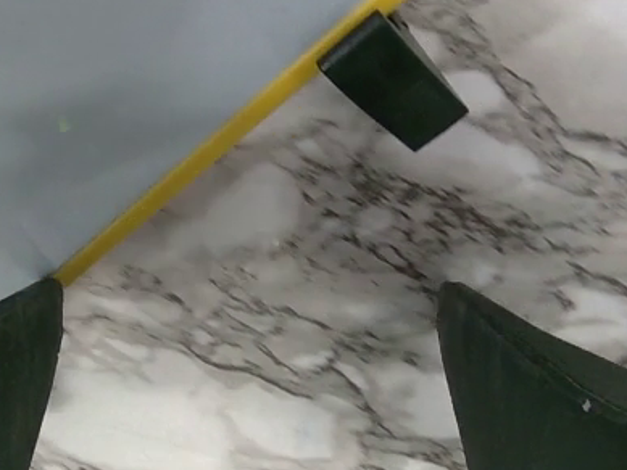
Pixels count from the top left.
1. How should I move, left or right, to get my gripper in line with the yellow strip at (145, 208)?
left
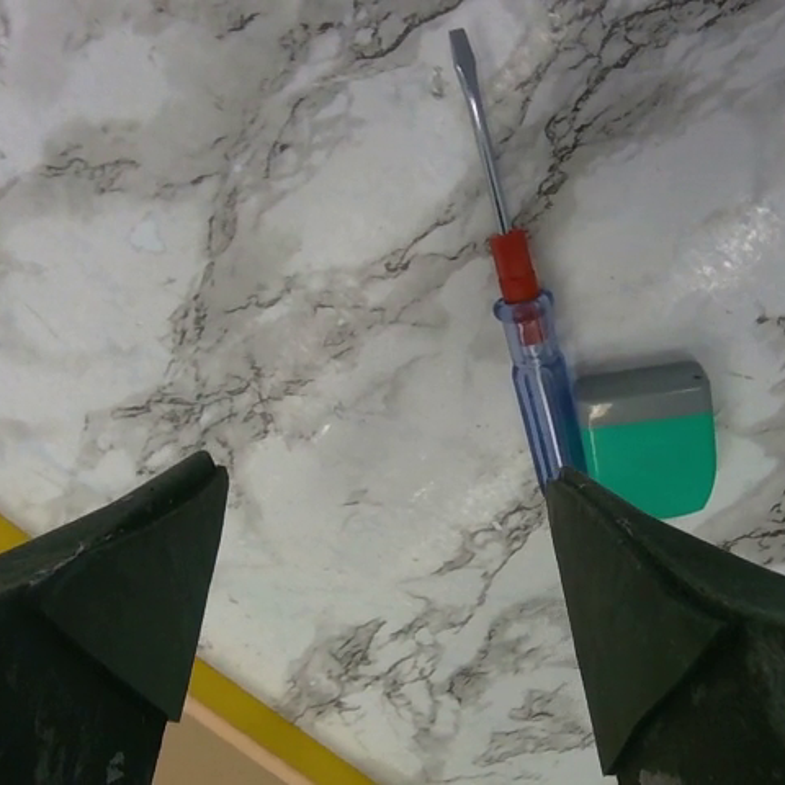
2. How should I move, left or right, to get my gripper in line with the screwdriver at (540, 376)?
right
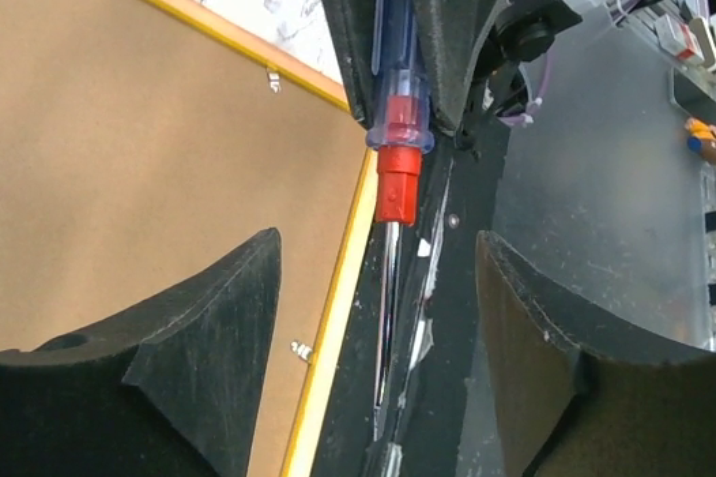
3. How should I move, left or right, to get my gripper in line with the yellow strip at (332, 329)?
left
